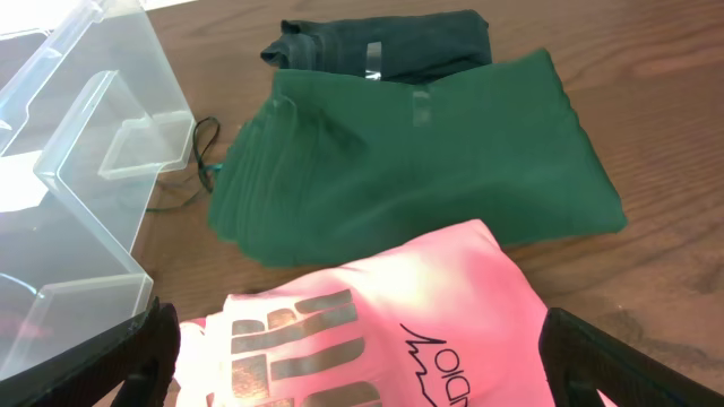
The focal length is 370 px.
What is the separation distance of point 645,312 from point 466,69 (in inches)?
8.33

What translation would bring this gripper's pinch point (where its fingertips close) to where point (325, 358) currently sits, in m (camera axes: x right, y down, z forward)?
(-0.015, 0.034, 0.067)

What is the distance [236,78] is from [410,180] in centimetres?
24.9

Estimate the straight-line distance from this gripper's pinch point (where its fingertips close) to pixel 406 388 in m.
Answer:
0.08

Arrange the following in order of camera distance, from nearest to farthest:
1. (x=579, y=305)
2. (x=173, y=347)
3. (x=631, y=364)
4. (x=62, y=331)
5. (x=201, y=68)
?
(x=631, y=364) < (x=173, y=347) < (x=579, y=305) < (x=62, y=331) < (x=201, y=68)

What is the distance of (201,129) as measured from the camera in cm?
34.4

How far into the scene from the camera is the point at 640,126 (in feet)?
0.91

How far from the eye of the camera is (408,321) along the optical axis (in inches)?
6.60

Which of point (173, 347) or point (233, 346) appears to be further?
point (233, 346)

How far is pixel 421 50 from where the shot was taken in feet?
1.05

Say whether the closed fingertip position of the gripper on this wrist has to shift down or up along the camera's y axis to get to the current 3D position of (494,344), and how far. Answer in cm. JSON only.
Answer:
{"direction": "down", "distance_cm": 2.7}

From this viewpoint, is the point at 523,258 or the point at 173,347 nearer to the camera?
the point at 173,347

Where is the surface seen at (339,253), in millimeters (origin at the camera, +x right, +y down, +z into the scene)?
(-11, 31, 222)

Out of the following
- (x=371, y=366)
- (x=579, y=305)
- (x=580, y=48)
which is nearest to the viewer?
(x=371, y=366)

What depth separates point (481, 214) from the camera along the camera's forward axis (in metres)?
0.23

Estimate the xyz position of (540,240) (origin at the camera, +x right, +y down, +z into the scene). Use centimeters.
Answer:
(11.1, 2.3, 22.4)

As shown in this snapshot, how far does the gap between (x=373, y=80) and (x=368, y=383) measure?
0.22 meters

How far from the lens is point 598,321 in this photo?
0.20m

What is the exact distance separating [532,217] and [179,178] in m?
0.27

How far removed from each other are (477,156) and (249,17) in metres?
0.38

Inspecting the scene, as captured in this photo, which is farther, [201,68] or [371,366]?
[201,68]

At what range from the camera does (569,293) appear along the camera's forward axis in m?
0.21

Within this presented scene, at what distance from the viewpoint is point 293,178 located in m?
0.24

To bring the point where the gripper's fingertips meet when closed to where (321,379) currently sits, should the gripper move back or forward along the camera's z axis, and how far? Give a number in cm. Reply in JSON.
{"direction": "forward", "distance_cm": 6.1}

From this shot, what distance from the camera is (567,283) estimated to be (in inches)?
8.36

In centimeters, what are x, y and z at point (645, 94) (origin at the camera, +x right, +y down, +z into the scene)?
(23.4, -8.8, 29.6)

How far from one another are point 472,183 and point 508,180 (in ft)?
0.07
